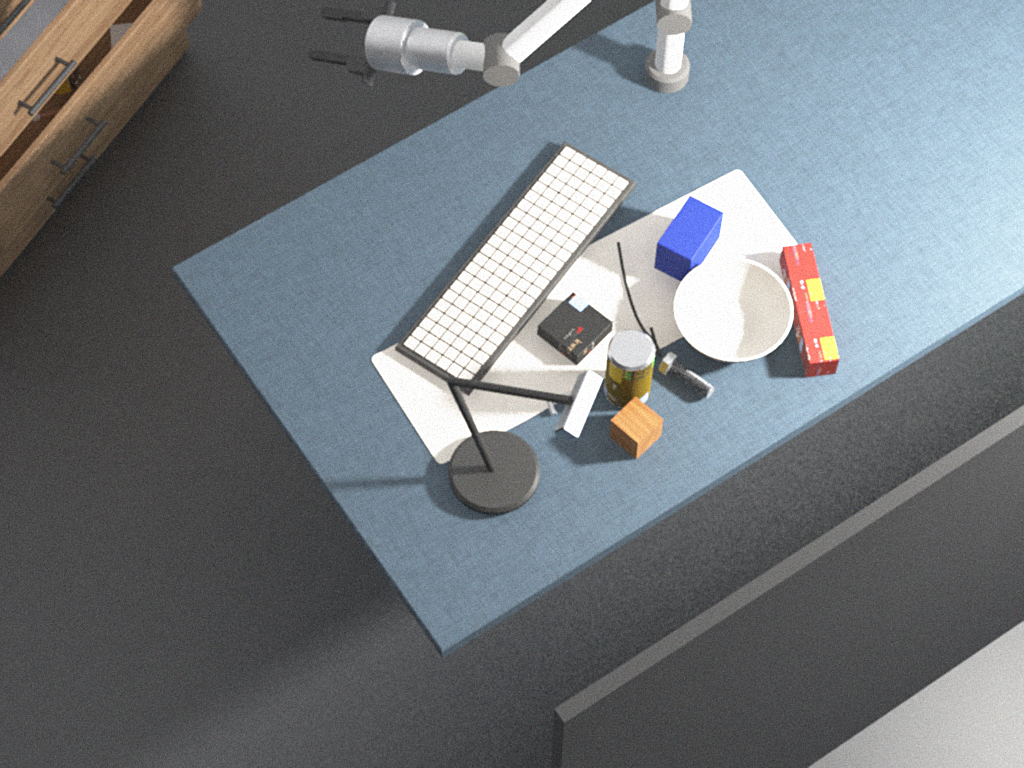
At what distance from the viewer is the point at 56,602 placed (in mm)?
3685

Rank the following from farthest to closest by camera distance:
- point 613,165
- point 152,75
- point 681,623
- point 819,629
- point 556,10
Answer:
1. point 152,75
2. point 681,623
3. point 613,165
4. point 556,10
5. point 819,629

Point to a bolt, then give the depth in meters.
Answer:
(685, 374), 3.178 meters

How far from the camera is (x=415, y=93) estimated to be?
4.166 meters

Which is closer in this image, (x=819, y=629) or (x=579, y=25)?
(x=819, y=629)

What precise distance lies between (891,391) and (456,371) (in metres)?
1.010

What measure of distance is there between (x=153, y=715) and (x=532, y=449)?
2.894 ft

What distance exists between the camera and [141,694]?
361.1 centimetres

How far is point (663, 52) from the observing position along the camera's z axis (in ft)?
11.040

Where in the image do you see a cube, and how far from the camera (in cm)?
[636,427], 310.6 cm

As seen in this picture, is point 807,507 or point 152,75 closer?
point 807,507

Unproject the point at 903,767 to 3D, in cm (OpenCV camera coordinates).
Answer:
(62.4, 61.1, 355.6)

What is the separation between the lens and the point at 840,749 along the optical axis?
3.570 meters

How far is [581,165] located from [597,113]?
0.110 metres

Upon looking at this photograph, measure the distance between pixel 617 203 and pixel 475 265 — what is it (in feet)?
0.778

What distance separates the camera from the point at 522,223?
3.303 metres

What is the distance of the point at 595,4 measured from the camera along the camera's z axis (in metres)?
4.264

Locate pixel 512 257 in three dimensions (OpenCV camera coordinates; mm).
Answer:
(1, -186, 3275)

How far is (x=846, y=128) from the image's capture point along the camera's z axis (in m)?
3.404
